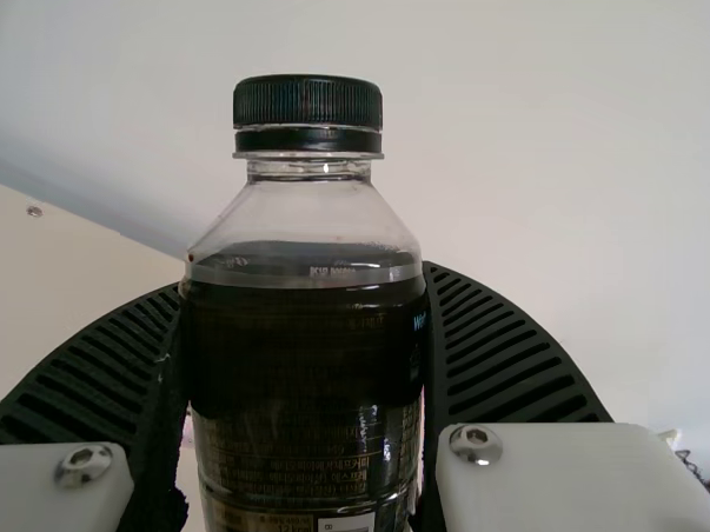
Q1. ok so the surface at x=614, y=70 and the surface at x=708, y=374, which one is further away from the camera in this shot
A1. the surface at x=708, y=374

Q2. depth from camera for the surface at x=245, y=372
A2. 3.7 in

Q3. Quick one: the surface at x=108, y=91 nearer the lens than the ridged dark cap at x=306, y=100?
A3. no

Q4. Can you tell how far the surface at x=412, y=188 is from the camera?
A4. 25.1 in

Q5. Which sits in front relative to the camera, the surface at x=526, y=194 or the surface at x=477, y=111?
A5. the surface at x=477, y=111

Q6. Tell me how far it is between the surface at x=614, y=70 and the ridged dark cap at x=306, y=100.
A6. 22.1 in

Q7. Find the distance between the surface at x=412, y=188 and the surface at x=245, y=372.
A7. 22.4 in

